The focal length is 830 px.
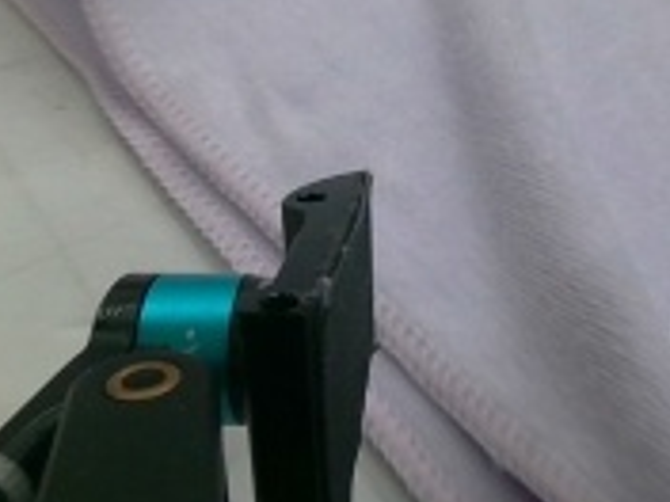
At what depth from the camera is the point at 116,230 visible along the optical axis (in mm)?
154

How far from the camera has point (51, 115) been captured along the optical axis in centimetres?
16.8

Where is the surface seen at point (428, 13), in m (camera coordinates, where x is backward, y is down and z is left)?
(-0.199, -0.058, -0.023)

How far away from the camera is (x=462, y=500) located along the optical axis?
129 millimetres

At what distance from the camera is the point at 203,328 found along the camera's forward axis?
0.264 feet

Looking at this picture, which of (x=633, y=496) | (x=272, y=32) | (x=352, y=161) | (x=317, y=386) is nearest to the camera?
(x=317, y=386)

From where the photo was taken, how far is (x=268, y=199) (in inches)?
5.93

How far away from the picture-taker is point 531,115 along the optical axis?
17.4 centimetres

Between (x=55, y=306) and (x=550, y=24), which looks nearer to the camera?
(x=55, y=306)

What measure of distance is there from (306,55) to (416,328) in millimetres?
79

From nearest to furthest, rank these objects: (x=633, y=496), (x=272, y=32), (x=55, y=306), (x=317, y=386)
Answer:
(x=317, y=386) → (x=633, y=496) → (x=55, y=306) → (x=272, y=32)

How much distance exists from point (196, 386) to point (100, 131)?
0.11 metres

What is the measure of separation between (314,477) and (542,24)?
158 mm

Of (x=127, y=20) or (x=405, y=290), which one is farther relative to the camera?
(x=127, y=20)

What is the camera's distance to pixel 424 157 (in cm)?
17.2

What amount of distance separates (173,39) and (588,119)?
0.310ft

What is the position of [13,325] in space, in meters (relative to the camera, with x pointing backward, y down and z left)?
(-0.142, 0.012, 0.051)

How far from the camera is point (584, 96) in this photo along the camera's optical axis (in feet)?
0.62

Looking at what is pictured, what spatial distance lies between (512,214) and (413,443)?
52mm

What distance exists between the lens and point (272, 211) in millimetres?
148

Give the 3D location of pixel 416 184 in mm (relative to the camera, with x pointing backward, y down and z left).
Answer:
(-168, -14, -17)

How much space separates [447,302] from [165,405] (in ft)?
0.28
